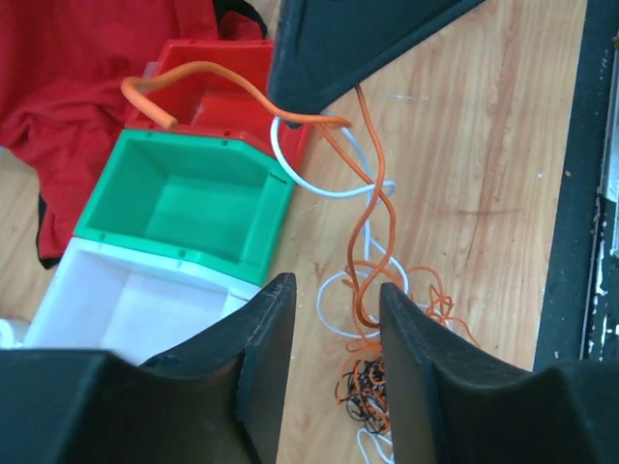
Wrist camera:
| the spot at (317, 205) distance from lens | 17 inches |
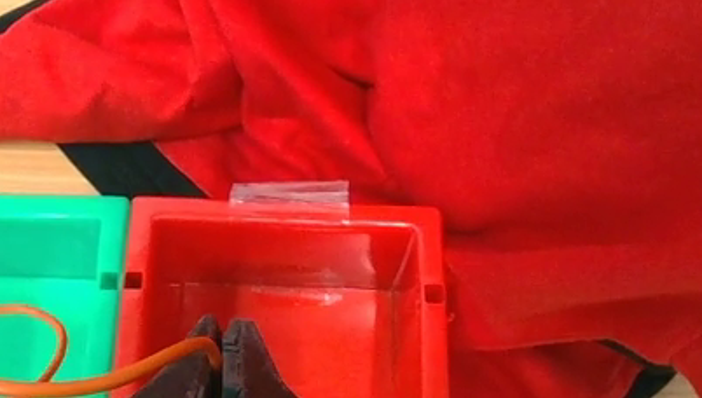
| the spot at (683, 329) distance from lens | 8 inches |
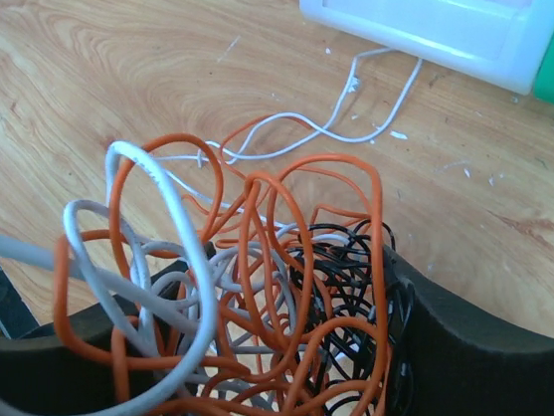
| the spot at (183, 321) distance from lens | 4 inches |
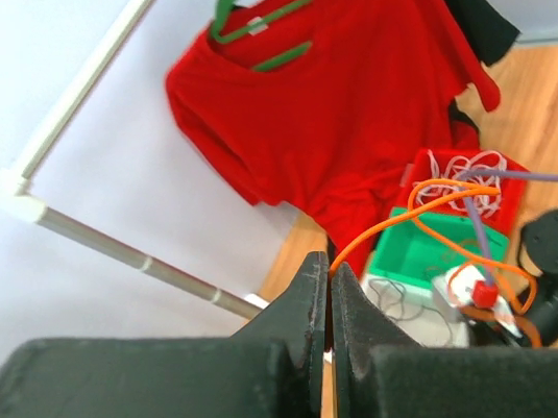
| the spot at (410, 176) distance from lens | 29 inches |
